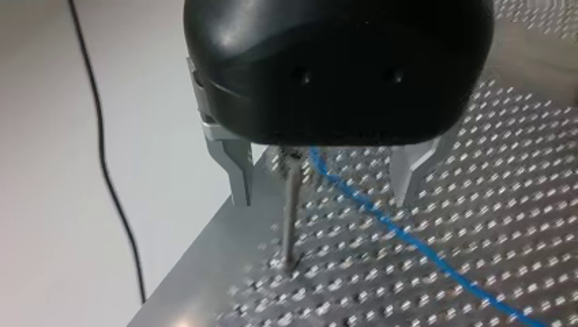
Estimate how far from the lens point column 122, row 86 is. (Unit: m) around 0.486m
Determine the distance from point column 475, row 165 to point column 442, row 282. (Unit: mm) around 127mm
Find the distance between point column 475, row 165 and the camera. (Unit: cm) around 38.3cm
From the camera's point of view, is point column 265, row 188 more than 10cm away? yes
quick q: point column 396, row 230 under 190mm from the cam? no
